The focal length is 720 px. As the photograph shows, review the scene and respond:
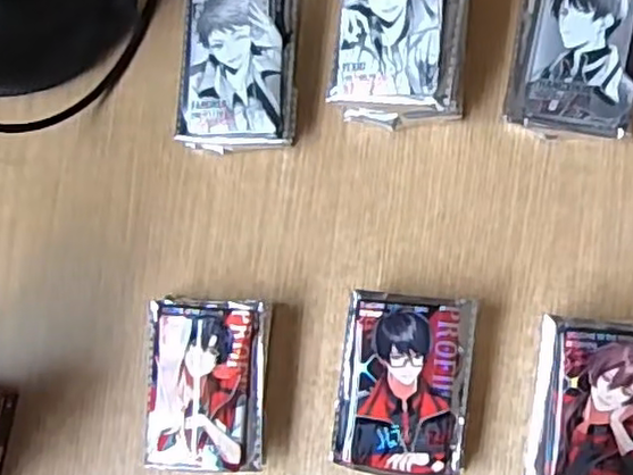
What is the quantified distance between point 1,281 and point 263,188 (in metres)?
0.160

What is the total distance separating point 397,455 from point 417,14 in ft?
0.716

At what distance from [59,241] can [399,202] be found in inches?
7.74

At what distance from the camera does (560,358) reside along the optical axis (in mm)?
336

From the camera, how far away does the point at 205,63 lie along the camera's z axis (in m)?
0.406

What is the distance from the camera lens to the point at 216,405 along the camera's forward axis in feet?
1.190

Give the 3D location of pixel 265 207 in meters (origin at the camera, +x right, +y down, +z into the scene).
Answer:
(-0.029, -0.016, 0.409)

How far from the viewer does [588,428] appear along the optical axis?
32.4 centimetres

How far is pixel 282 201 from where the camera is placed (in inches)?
16.07

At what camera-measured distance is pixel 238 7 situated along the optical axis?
0.405m

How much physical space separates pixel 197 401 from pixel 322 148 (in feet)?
0.511

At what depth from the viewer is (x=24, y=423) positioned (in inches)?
15.62

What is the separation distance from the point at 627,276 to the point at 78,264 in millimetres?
300

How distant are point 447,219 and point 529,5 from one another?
120mm

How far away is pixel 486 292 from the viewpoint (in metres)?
0.380

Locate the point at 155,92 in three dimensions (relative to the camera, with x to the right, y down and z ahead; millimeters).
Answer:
(-94, -83, 436)

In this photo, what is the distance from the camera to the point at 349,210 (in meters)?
0.401

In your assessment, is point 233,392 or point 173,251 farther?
point 173,251

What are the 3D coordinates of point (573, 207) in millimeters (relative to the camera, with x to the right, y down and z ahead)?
(135, -15, 381)

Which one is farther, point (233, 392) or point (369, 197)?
point (369, 197)
